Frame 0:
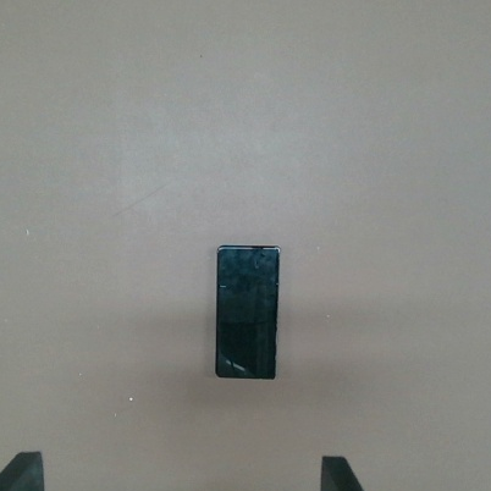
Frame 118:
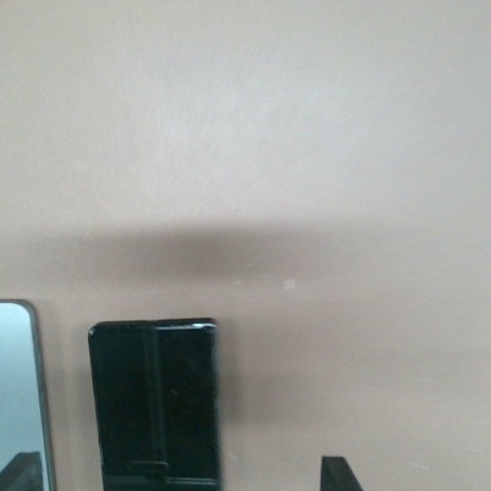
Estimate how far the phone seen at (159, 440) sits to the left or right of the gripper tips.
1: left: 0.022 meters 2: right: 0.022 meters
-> 1: left: 0.022 meters
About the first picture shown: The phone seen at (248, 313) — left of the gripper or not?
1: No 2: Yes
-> 1: No
